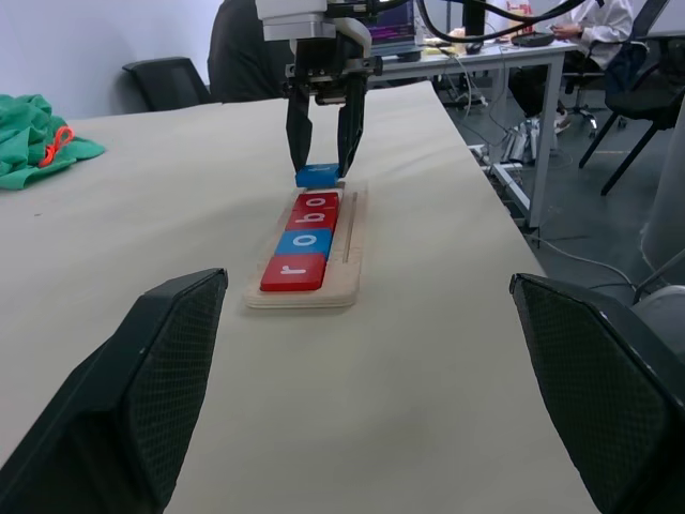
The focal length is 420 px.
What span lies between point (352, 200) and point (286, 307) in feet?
0.386

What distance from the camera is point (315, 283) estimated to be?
21.3 centimetres

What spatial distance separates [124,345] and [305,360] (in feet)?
0.400

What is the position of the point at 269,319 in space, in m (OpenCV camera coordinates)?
(-0.036, 0.030, 0.208)

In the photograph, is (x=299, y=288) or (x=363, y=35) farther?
(x=363, y=35)

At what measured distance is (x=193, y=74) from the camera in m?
1.133

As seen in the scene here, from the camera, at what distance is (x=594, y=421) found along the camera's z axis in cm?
7.0

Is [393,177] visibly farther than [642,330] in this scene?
Yes

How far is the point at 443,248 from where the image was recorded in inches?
9.85

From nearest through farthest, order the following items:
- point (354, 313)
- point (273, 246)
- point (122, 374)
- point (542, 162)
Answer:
point (122, 374) < point (354, 313) < point (273, 246) < point (542, 162)

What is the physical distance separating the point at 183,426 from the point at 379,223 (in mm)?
226

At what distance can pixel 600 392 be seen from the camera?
0.068m

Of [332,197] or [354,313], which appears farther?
[332,197]

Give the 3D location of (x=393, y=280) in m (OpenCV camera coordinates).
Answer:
(0.028, 0.011, 0.227)

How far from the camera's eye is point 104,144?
57.9 cm

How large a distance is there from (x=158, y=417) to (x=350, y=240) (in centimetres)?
19.7

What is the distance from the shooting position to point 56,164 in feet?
1.550

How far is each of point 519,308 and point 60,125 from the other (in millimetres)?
622

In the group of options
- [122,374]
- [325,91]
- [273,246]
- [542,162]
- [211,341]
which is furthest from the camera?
[542,162]

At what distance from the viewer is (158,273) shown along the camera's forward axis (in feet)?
0.843

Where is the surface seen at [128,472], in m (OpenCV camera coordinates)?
(-0.030, 0.031, 0.060)

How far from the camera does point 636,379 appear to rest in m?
0.060
